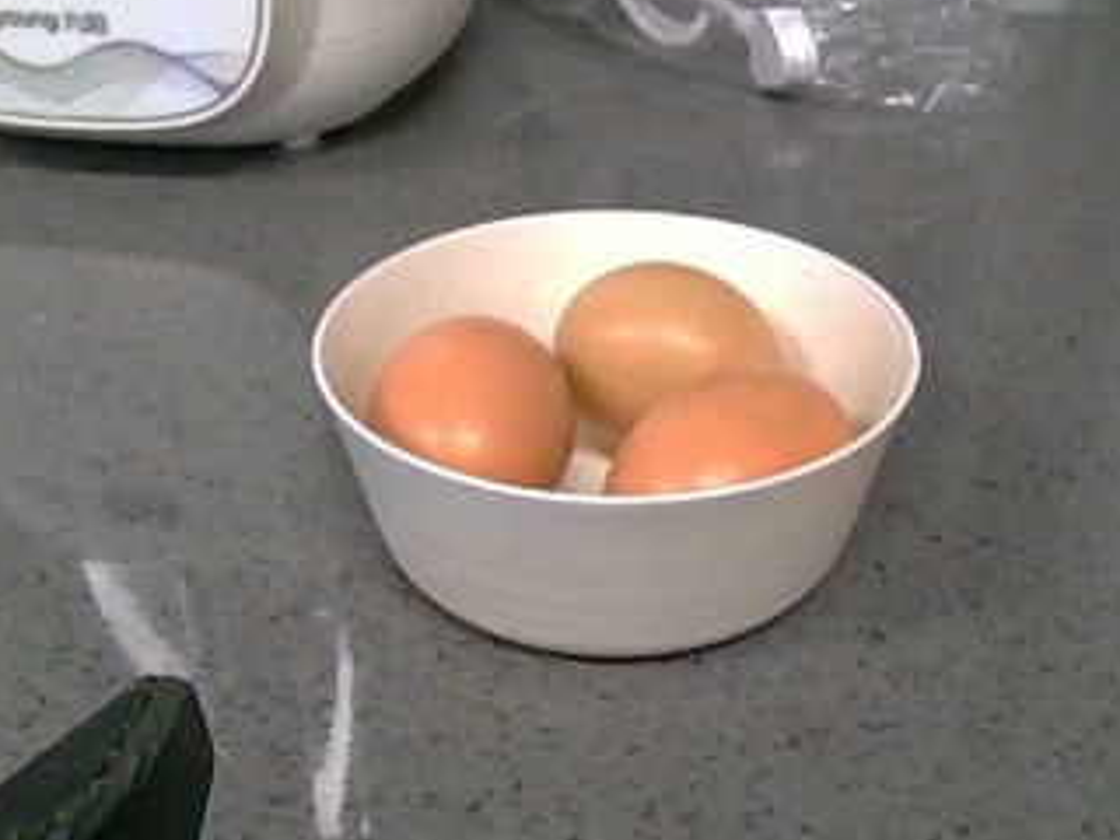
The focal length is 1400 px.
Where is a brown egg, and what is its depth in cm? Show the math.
Pixel: (474, 393)
Edges: (387, 364), (576, 427)
Span in the image = √((576 − 387)² + (427 − 364)²) = 199 px
Physical span ≈ 4.0 cm
Distance from the camera = focal length × physical span ÷ span in the image = 1400 × 4.0 ÷ 199 = 28.1 cm
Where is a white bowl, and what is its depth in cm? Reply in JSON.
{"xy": [575, 568], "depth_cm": 24.1}
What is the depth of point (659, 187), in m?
0.475
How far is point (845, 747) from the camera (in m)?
0.246
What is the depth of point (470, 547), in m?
0.246
